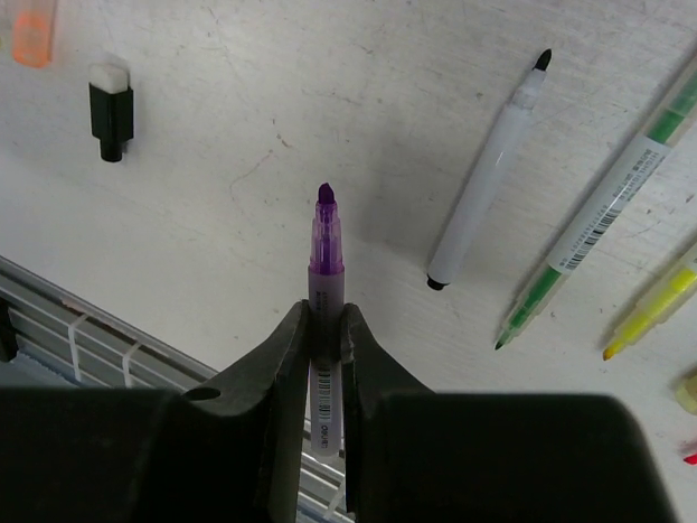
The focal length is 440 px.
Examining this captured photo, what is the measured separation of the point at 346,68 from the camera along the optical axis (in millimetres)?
149

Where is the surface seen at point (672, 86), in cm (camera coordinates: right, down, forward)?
(8.9, -4.8, 12.0)

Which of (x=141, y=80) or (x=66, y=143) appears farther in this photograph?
(x=66, y=143)

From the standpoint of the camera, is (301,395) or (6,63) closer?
(301,395)

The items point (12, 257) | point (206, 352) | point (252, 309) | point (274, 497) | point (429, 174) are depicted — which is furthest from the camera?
point (12, 257)

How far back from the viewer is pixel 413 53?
140 mm

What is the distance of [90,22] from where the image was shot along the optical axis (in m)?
0.17

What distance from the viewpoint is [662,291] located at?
143 millimetres

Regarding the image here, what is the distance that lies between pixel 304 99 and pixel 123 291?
0.564 feet

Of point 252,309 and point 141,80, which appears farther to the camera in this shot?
point 252,309

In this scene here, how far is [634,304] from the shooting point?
0.507 feet

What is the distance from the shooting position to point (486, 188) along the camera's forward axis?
15.1 centimetres

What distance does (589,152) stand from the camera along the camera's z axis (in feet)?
0.45

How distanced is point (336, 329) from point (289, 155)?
76 millimetres

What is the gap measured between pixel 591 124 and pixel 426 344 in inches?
4.28

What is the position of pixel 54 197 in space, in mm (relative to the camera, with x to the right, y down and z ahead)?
(-162, -35, 238)

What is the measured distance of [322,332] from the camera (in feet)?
0.44

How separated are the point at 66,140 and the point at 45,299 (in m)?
0.14

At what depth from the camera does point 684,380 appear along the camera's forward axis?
162 millimetres

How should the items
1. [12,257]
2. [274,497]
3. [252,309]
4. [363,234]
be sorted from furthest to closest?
[12,257] → [252,309] → [363,234] → [274,497]

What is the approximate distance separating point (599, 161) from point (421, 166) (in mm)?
56

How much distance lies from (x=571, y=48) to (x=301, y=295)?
0.469 ft

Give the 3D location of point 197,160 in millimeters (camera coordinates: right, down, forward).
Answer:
(-66, -44, 191)
